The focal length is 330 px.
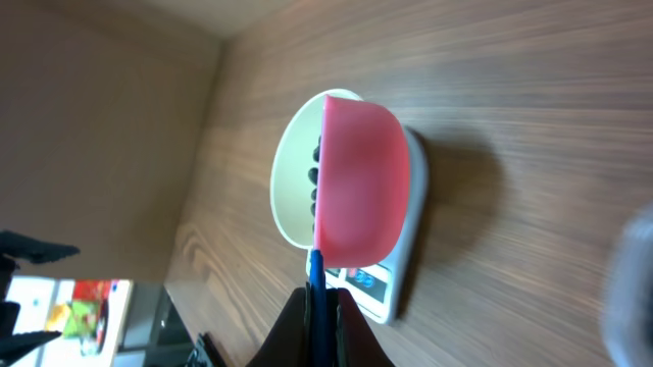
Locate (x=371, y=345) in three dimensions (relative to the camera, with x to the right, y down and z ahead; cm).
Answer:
(0.9, 3.1, 6.3)

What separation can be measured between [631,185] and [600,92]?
75mm

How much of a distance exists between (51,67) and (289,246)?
77.4 centimetres

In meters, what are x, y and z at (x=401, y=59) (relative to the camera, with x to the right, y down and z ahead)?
(0.100, -0.157, 0.421)

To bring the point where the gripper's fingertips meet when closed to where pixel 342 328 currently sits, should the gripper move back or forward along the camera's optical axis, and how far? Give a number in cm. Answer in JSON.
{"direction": "back", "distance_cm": 2.6}

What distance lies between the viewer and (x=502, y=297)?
27.9cm

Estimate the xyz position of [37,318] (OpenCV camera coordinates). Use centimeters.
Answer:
(-188.2, 89.5, 215.9)

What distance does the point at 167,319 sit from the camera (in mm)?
2329

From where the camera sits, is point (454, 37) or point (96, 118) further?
point (96, 118)

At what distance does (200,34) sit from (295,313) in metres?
1.082

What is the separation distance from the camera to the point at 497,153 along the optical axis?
0.305 m

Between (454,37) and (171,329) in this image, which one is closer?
(454,37)

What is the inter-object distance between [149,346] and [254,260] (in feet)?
7.246

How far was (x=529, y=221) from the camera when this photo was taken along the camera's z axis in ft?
0.898

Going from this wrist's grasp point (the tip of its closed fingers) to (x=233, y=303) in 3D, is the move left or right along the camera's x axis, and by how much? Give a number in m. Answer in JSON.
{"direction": "left", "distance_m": 0.178}

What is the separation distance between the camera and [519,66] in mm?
304

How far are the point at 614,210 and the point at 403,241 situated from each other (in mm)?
171

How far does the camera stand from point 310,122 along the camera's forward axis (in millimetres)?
393

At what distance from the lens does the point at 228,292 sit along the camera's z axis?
679 millimetres

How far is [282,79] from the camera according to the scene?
66.6cm

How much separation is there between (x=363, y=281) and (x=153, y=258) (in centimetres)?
86.1

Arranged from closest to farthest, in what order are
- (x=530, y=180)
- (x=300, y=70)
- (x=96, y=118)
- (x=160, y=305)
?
(x=530, y=180) → (x=300, y=70) → (x=96, y=118) → (x=160, y=305)

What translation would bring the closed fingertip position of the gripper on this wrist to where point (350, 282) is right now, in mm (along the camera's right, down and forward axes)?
(33, 84, 296)

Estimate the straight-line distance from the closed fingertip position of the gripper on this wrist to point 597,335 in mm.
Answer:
244

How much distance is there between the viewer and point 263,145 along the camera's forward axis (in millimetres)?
676

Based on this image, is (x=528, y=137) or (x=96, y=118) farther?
(x=96, y=118)

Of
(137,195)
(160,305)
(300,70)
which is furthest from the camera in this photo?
(160,305)
